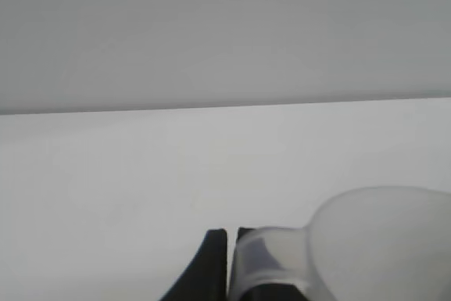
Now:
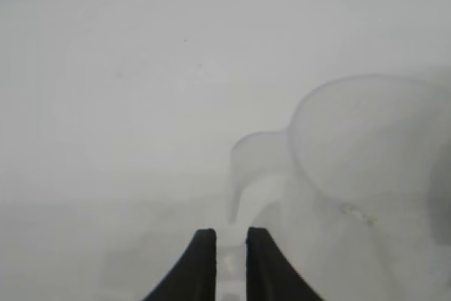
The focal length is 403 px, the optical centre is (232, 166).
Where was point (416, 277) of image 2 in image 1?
out of view
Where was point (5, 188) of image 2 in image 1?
out of view
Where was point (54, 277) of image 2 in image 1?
out of view
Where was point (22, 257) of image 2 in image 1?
out of view
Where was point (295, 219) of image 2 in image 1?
out of view
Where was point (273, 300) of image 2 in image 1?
on the gripper
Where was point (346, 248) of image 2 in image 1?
out of view
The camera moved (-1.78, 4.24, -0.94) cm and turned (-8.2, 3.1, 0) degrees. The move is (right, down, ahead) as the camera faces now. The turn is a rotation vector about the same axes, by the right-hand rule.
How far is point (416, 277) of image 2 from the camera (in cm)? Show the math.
Same point in image 1: out of view, so can't triangulate
Depth: about 17.0 cm
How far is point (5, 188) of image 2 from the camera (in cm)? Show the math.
Same point in image 1: out of view, so can't triangulate
Depth: about 19.2 cm
